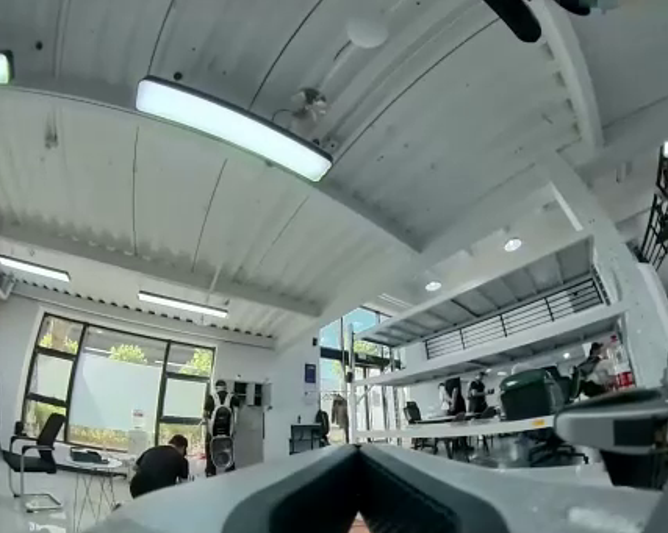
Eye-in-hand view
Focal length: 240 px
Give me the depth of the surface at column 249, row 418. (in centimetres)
329.5 centimetres.

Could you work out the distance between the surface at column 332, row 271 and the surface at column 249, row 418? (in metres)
2.843 metres.

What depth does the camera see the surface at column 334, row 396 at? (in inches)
189.9 inches.

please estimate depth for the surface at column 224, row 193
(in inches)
74.5 inches.

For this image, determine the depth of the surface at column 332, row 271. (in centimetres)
282.4 centimetres.

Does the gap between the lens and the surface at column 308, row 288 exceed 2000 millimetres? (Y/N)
Y.

